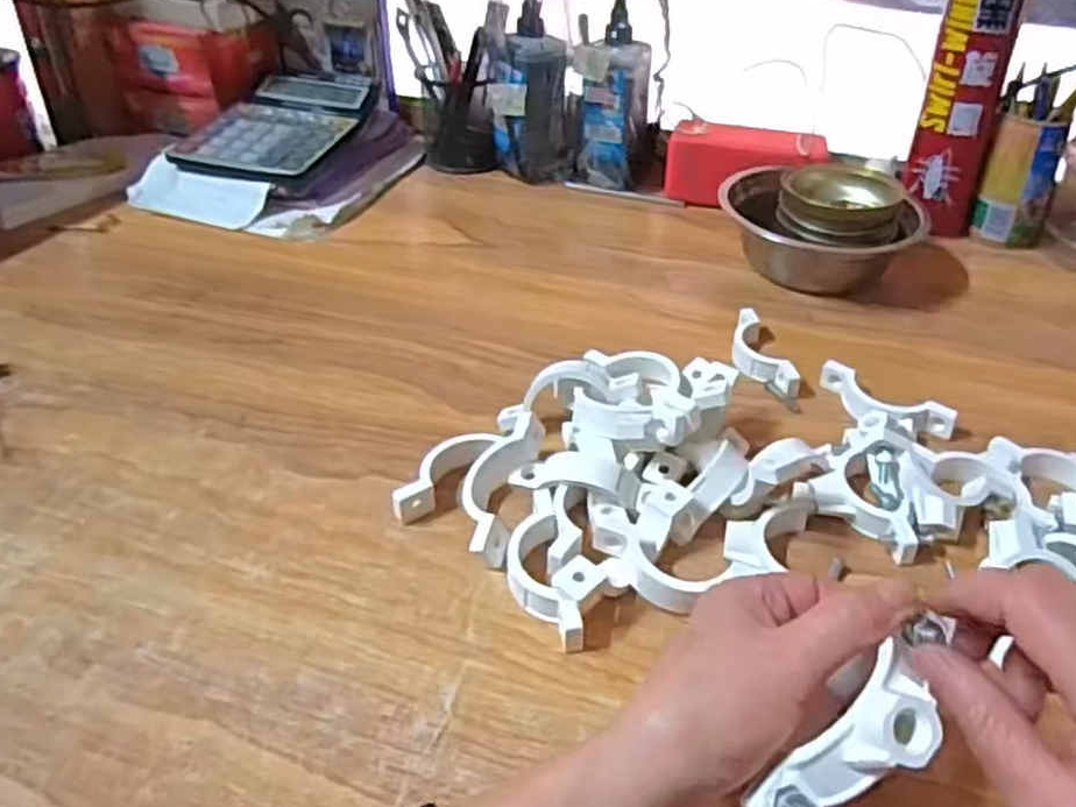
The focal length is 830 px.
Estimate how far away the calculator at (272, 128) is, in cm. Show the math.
Endpoints: (166, 154), (377, 88)
Physical size ≈ 21.3 cm
Size in the image = √((377 − 166)² + (154 − 88)²) = 221 px
Distance from the camera = focal length × physical size ÷ size in the image = 830 × 21.3 ÷ 221 = 80.0 cm
